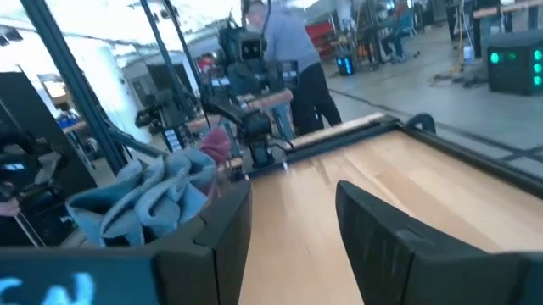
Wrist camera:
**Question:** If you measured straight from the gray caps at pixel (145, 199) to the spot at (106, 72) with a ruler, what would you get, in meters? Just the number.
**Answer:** 5.03

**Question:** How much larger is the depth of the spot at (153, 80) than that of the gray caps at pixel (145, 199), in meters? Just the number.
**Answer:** 2.72

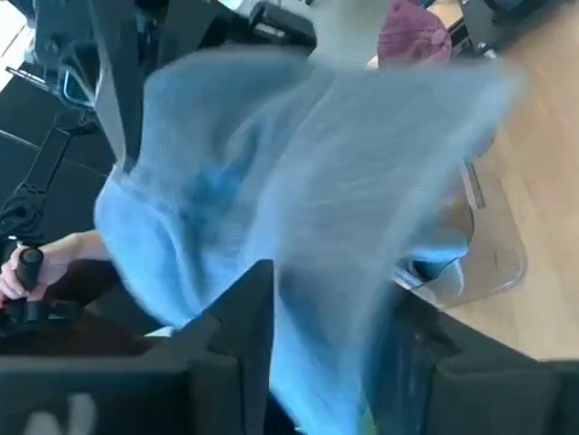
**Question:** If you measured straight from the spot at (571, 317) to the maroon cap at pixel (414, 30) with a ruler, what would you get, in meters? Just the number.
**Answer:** 0.33

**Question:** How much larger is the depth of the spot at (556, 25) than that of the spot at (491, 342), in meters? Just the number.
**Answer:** 0.39

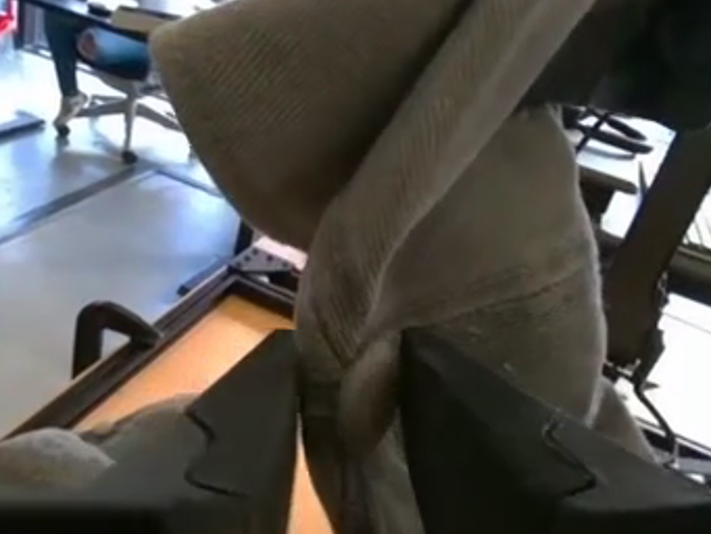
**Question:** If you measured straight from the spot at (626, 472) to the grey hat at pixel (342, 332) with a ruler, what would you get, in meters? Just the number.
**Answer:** 0.04

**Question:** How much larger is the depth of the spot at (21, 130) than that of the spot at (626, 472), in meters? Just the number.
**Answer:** 3.05

